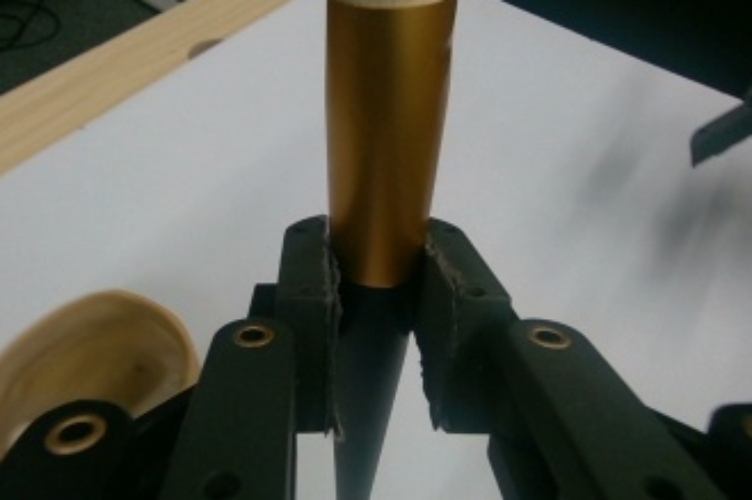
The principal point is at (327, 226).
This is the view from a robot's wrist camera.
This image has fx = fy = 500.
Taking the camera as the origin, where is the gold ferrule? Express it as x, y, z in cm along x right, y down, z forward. (0.9, -2.5, 6.8)
